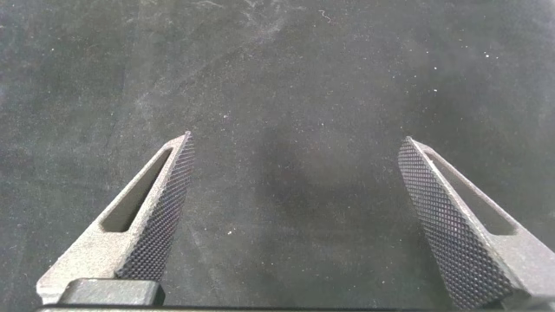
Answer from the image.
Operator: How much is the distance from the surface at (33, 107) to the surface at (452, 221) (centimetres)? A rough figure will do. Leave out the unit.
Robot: 26
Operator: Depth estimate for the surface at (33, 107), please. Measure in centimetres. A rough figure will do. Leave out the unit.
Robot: 19
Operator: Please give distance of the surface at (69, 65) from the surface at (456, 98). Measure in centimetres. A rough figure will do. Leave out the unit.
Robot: 28
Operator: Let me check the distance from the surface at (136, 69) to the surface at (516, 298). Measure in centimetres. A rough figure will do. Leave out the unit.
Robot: 23
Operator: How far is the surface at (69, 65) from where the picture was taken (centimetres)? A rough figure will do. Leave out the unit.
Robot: 20
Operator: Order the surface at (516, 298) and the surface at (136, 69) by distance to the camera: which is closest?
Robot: surface at (516, 298)
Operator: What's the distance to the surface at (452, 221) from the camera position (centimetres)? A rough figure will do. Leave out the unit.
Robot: 9
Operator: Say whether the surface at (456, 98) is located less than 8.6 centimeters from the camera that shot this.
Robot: nope
